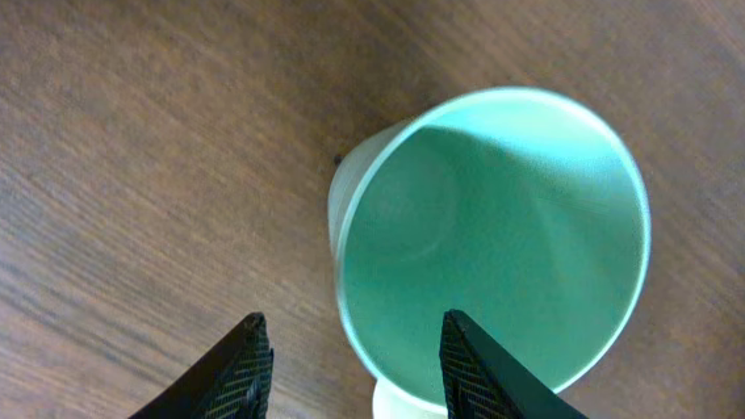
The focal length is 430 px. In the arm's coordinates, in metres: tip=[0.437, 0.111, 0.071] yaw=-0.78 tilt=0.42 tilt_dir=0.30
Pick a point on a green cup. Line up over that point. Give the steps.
Green cup: pixel (492, 214)
Spot straight below the gripper: (356, 334)
Error right in the image ≈ 0.064 m
Error up in the image ≈ 0.017 m
Image right, in the arm's axes = (cos(yaw), sin(yaw)) = (cos(-0.78), sin(-0.78)) = (0.711, -0.703)
Image up, in the arm's axes = (-sin(yaw), cos(yaw)) = (0.703, 0.711)
Move = error right · image right + error up · image up = 0.064 · (0.711, -0.703) + 0.017 · (0.703, 0.711) = (0.057, -0.033) m
Goal = tip + move = (0.437, 0.111) + (0.057, -0.033) = (0.494, 0.078) m
Distance to move = √(0.057² + (-0.033)²) = 0.066 m
Already lined up (within 0.02 m)? 0.066 ≥ 0.02, so no
